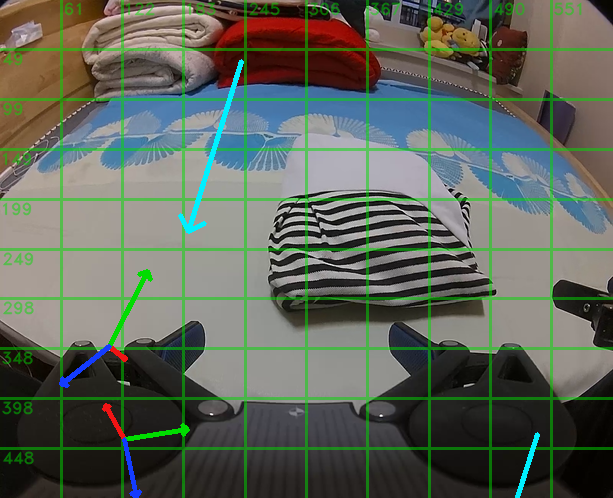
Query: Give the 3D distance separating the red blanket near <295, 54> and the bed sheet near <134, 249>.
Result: Approx. 805 millimeters
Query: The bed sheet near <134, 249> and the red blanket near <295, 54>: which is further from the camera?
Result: The red blanket
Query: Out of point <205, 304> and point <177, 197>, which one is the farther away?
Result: Point <177, 197>
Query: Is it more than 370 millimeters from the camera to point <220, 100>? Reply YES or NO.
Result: YES
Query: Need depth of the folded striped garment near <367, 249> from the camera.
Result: Approx. 297 millimeters
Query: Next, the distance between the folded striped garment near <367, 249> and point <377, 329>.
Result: Approx. 89 millimeters
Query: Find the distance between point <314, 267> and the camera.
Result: Approx. 284 millimeters
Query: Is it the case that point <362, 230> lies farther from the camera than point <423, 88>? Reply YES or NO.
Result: NO
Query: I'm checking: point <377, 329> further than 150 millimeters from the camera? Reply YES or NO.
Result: YES
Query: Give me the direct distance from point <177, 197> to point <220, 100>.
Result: Approx. 500 millimeters
